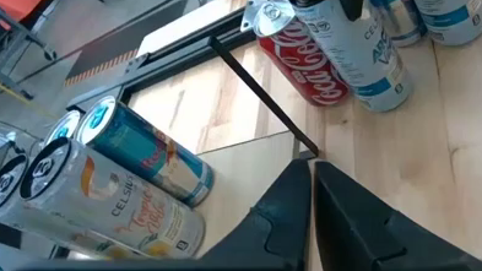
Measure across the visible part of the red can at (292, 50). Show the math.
True size: about 13.1 cm
Endpoints: (261, 5), (330, 105)
Size in pixels = sqrt((330 - 261)^2 + (105 - 5)^2) = 121 px
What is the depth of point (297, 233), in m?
0.065
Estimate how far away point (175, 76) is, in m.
0.701
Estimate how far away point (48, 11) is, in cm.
521.6
